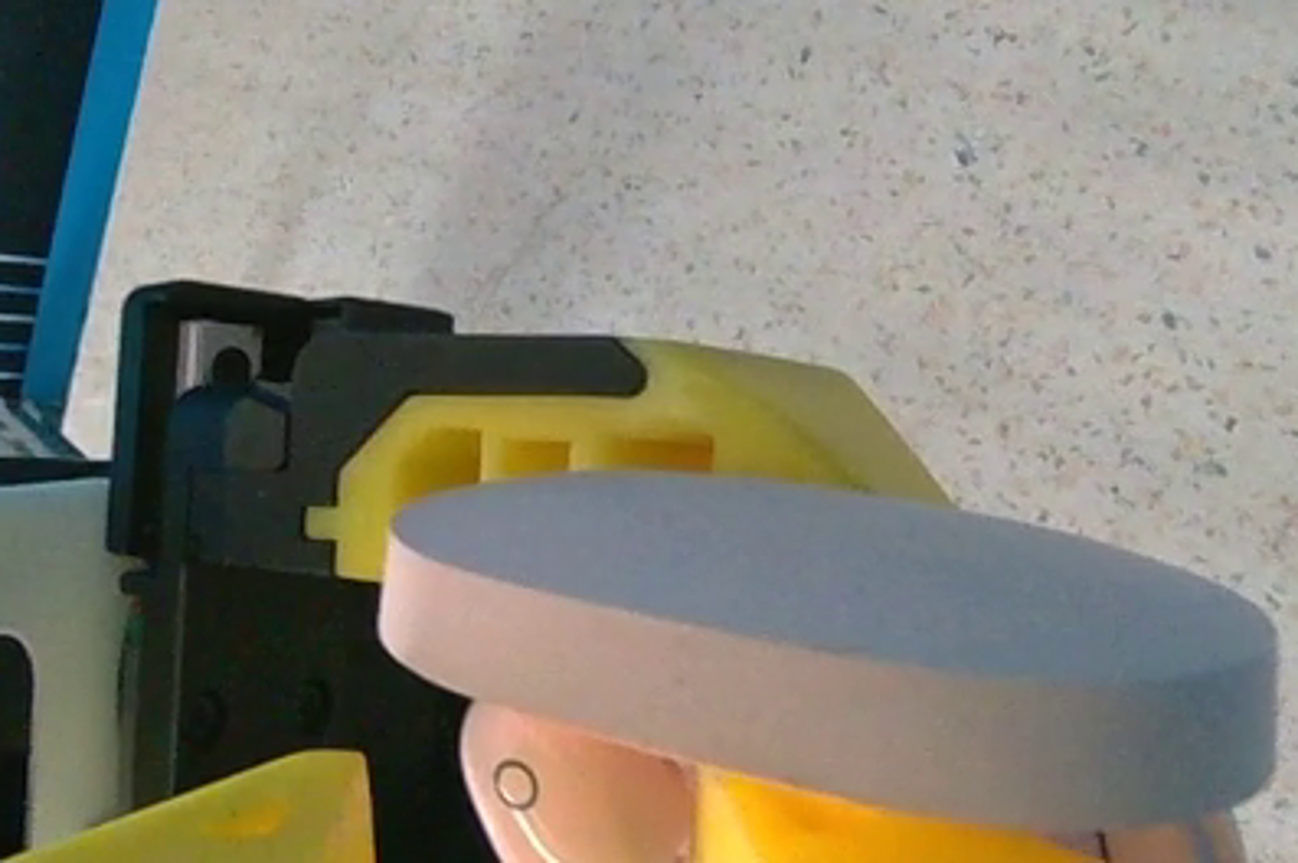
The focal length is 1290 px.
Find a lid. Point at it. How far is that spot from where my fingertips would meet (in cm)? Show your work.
Where the fingertips would meet: pixel (530, 815), depth ≈ 9.3 cm
Lid: pixel (835, 639), depth ≈ 6.9 cm
Forward = object depth − fingertip depth = 6.9 − 9.3 = -2.4 cm
Right of the fingertips ≈ 1.6 cm
Down from the fingertips ≈ -1.8 cm
Distance = √(forward² + right² + down²) = √((-2.4)² + 1.6² + (-1.8)²) = 3.4 cm
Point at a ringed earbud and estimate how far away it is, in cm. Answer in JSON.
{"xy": [573, 818], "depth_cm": 9.8}
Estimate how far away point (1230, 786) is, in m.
0.066
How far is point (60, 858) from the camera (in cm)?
7.3
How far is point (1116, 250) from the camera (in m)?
0.333
